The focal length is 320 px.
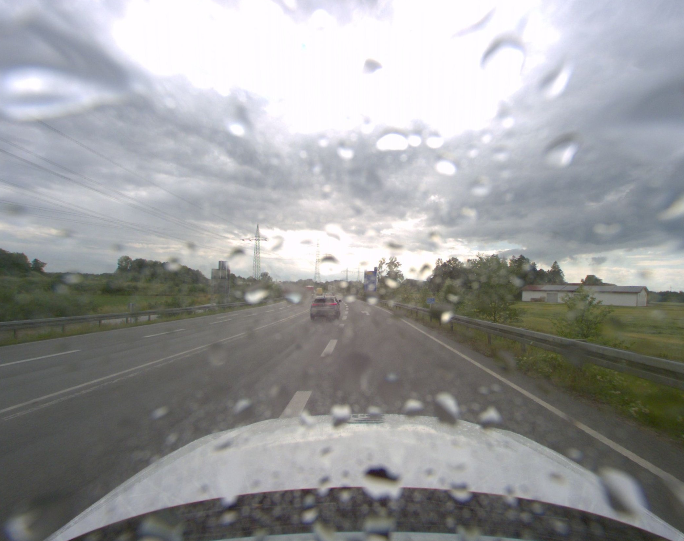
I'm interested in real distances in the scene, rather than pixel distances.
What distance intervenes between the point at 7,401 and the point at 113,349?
550cm

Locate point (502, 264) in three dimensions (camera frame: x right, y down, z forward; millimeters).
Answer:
(12993, -509, 25205)

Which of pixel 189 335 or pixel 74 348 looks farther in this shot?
pixel 189 335

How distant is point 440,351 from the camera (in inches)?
317

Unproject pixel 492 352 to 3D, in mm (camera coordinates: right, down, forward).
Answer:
(3739, 1993, 7543)

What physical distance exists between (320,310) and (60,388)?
13453mm

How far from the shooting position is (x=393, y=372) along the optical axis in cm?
603

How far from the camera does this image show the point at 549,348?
5.76 m

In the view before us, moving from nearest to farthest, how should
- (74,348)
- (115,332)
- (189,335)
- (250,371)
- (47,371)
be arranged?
(250,371) < (47,371) < (74,348) < (189,335) < (115,332)

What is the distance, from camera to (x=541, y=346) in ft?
19.6

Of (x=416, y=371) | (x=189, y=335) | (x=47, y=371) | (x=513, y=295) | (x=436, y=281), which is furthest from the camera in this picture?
(x=513, y=295)

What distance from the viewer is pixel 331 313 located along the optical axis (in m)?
18.5

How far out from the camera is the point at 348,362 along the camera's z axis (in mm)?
7146

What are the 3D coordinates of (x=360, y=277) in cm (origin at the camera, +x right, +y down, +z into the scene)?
(446, 153, 7071)

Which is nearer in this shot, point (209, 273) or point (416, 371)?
point (416, 371)

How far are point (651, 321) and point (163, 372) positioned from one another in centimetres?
7272

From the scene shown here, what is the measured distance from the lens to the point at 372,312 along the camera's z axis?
25689mm

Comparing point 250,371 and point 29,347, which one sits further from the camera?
point 29,347

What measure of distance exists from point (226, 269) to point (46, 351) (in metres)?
27.3

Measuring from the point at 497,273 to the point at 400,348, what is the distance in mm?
20079

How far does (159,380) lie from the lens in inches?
236

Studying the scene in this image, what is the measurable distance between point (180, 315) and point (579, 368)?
26.2 m

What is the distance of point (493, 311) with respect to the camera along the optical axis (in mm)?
24493
